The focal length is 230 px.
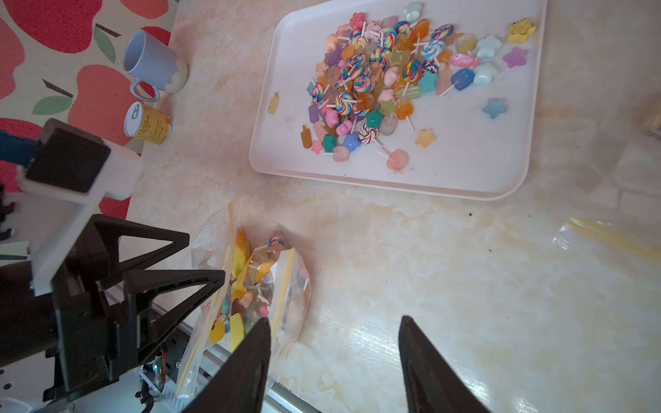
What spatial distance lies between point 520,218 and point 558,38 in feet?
0.579

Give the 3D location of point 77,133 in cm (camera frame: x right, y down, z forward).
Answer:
(-13.0, -3.1, 11.8)

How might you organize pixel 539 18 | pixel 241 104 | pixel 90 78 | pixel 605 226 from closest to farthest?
pixel 605 226, pixel 539 18, pixel 241 104, pixel 90 78

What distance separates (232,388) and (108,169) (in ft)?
0.432

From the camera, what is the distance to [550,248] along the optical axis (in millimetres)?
218

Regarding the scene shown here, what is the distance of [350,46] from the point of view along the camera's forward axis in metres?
0.338

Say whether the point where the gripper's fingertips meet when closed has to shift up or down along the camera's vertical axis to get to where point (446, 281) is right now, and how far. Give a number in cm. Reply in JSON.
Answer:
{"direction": "down", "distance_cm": 3.3}

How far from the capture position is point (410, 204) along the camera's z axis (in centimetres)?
28.0

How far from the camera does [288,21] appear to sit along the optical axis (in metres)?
0.417

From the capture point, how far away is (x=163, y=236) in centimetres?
21.4

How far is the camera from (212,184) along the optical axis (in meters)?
0.452

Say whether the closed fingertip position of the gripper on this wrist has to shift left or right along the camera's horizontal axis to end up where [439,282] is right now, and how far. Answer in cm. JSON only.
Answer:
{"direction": "right", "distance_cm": 11.7}

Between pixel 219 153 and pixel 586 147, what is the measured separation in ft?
1.712

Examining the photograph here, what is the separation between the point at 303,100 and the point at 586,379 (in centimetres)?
43.4

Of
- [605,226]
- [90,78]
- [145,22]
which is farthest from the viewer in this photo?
[145,22]

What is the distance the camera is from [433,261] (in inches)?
10.22

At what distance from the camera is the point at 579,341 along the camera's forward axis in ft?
0.657

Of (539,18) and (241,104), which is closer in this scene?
(539,18)

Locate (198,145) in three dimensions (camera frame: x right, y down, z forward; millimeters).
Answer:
(-284, -108, 492)

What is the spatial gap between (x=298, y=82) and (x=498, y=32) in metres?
0.276

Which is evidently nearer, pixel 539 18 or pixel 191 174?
pixel 539 18

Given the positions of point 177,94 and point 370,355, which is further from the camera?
point 177,94

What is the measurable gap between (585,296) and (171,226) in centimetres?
63.7

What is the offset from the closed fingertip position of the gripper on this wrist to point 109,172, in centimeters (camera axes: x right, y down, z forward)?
(-12.4, -6.5, 3.3)

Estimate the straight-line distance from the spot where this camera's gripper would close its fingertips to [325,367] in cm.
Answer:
25.2

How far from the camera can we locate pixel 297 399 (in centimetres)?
30.7

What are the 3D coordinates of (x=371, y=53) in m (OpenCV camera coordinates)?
(0.056, -0.192, 0.328)
